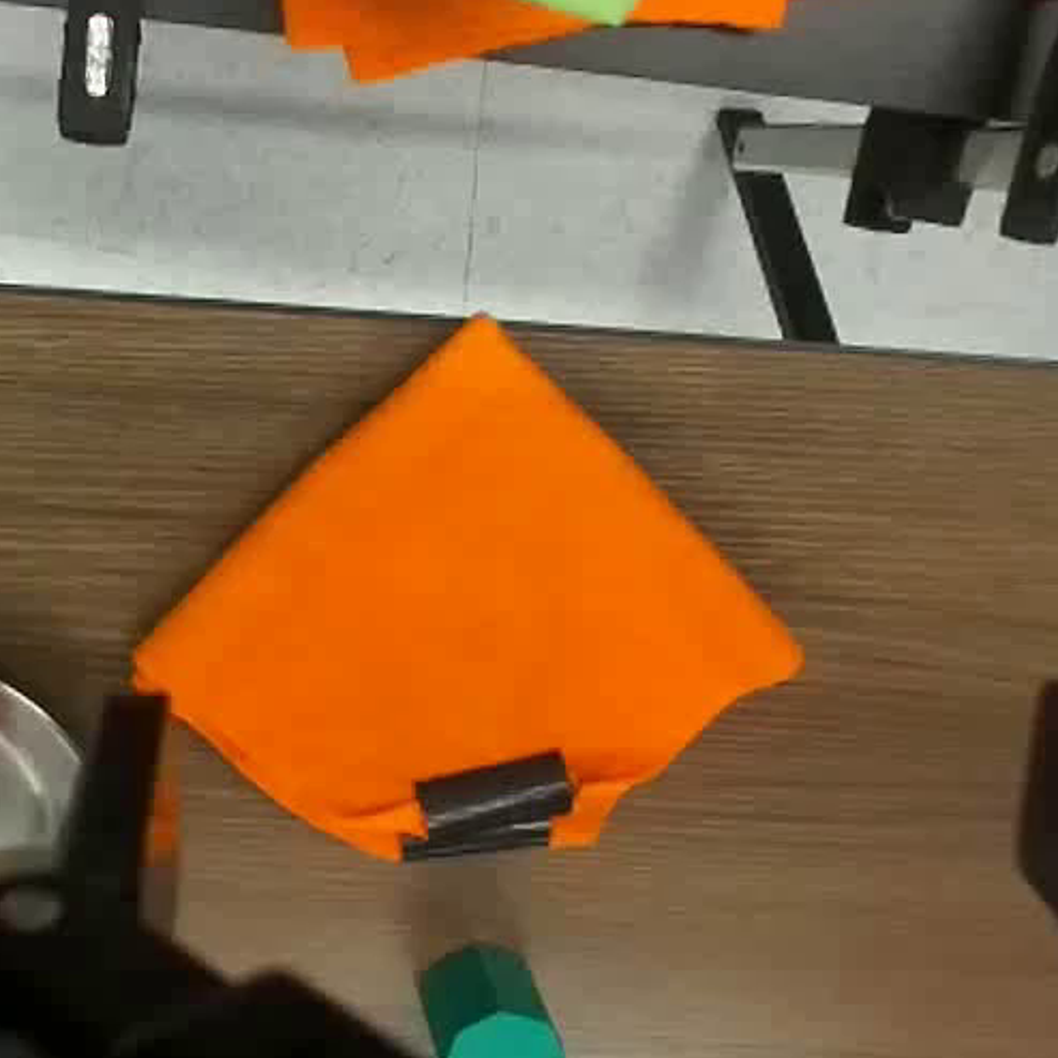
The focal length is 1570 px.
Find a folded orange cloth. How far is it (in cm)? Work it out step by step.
Location: (465, 577)
Edge pixels: (301, 821), (647, 474)
Size in pixels = √((647 - 301)² + (821 - 474)²) = 490 px
Physical size ≈ 14.7 cm
Distance from the camera = focal length · physical size / size in pixels = 1570 · 14.7 / 490 = 47.1 cm
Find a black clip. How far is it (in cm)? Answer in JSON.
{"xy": [493, 795], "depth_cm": 47.4}
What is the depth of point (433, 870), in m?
0.513
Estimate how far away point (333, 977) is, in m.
0.523
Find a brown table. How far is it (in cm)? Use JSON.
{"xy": [992, 515], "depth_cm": 48.3}
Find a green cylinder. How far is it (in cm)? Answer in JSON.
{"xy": [493, 1029], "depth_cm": 49.2}
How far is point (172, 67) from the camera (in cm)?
104.6
